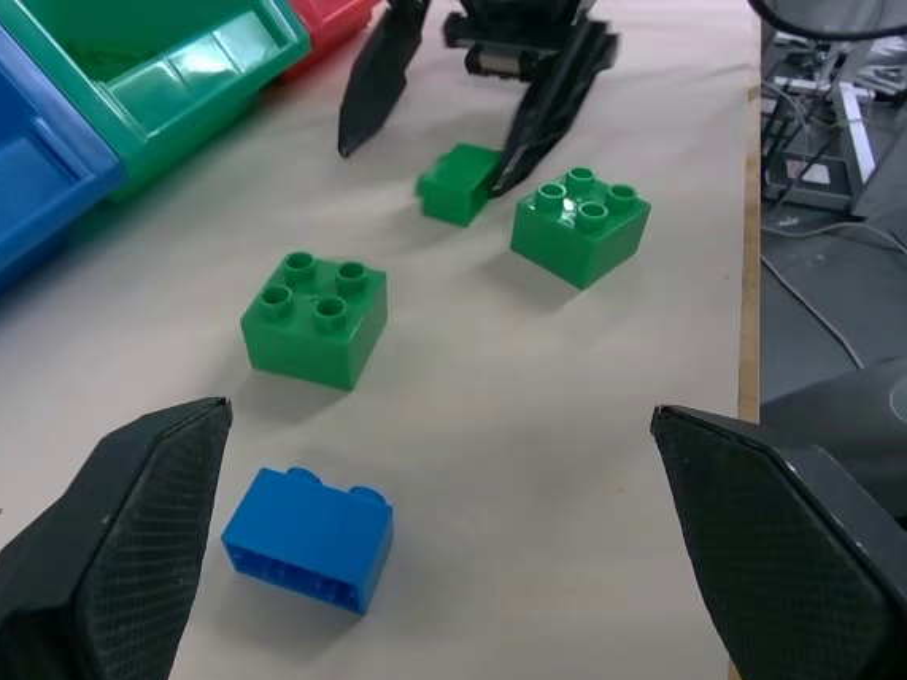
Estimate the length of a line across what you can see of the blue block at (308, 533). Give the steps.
Actual size ≈ 2.3 cm
Edge pixels: (289, 588), (325, 485)
Size in pixels = √((325 - 289)² + (588 - 485)²) = 109 px
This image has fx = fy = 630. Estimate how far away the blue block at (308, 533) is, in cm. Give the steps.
Distance = focal length · actual size / size in pixels = 630 · 2.3 / 109 = 13.3 cm
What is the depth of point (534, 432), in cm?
16.2
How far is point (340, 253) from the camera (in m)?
0.22
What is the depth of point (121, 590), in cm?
6.4
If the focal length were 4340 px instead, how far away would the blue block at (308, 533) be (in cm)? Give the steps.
Distance = focal length · actual size / size in pixels = 4340 · 2.3 / 109 = 91.6 cm
